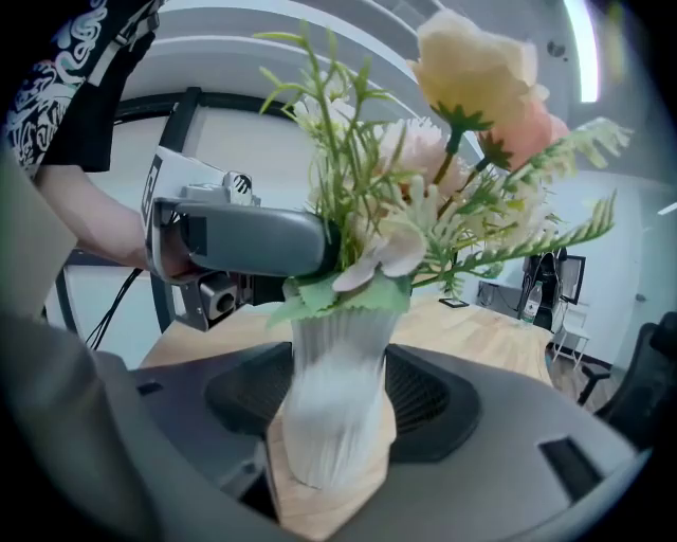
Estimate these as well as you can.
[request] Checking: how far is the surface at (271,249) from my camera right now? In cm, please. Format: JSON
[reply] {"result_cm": 6}
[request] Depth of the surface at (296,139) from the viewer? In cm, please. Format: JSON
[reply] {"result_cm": 80}
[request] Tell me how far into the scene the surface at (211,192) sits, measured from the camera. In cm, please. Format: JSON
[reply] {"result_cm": 10}
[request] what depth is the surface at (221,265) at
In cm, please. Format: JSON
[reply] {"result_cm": 6}
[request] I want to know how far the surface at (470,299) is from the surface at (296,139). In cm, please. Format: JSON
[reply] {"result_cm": 249}
